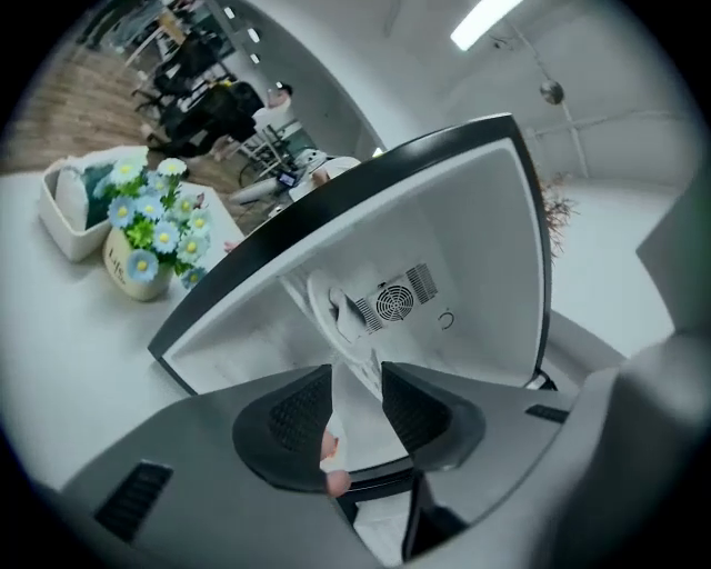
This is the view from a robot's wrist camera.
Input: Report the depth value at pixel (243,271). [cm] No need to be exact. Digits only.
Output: 10
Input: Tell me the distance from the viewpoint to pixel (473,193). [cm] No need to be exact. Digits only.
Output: 16
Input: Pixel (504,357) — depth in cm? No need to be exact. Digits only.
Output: 25
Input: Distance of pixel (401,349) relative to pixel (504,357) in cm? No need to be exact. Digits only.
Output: 23
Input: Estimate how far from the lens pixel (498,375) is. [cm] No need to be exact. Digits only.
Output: 25
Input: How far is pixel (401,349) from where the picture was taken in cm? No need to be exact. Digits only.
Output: 39
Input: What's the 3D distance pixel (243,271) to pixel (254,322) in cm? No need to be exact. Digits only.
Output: 23
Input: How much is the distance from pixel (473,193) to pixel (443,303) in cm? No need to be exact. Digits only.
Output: 26
